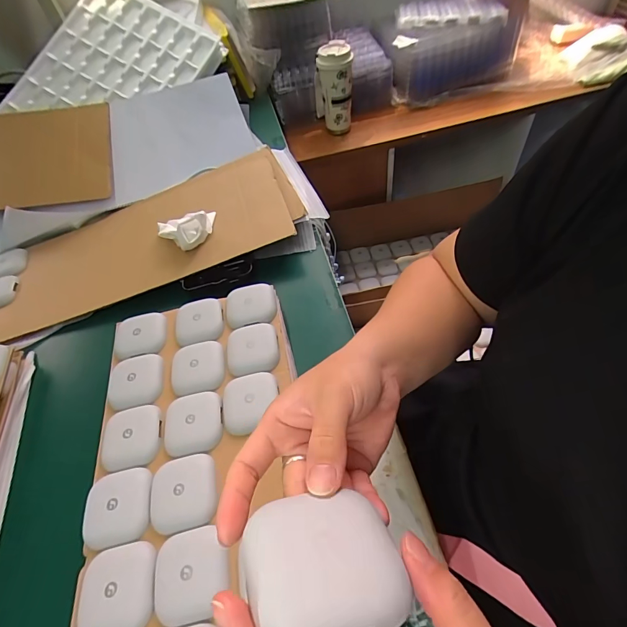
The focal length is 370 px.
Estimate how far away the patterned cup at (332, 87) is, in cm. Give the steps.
Opposite edges: (334, 39), (334, 134)
Real span ≈ 23.5 cm
Span in the image = 134 − 39 = 95 px
Depth = focal length × real span ÷ span in the image = 370 × 23.5 ÷ 95 = 91.5 cm
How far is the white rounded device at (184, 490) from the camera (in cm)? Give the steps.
Opposite edges: (183, 457), (183, 531)
Real span ≈ 7.2 cm
Span in the image = 531 − 457 = 74 px
Depth = focal length × real span ÷ span in the image = 370 × 7.2 ÷ 74 = 36.0 cm
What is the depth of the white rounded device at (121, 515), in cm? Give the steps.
Opposite edges: (118, 472), (117, 545)
Real span ≈ 7.1 cm
Span in the image = √((118 − 117)² + (545 − 472)²) = 73 px
Depth = focal length × real span ÷ span in the image = 370 × 7.1 ÷ 73 = 36.0 cm
